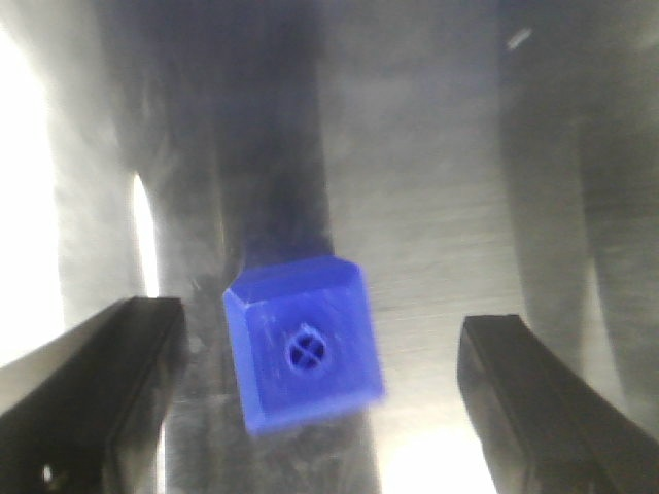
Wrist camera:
> From the camera, how far is pixel column 25, row 185?
1) 296 millimeters 2) 185 millimeters
2) 185 millimeters
> Find the real distance, not the image one, between pixel column 25, row 185 and pixel column 608, row 254.
1) 352 millimeters 2) 145 millimeters 3) 226 millimeters
3) 226 millimeters
> What's the range from the camera to pixel column 480, row 135?
1) 205 millimeters 2) 401 millimeters
1) 205 millimeters
> Depth to pixel column 608, row 254, please.
1) 131 millimeters 2) 209 millimeters
2) 209 millimeters
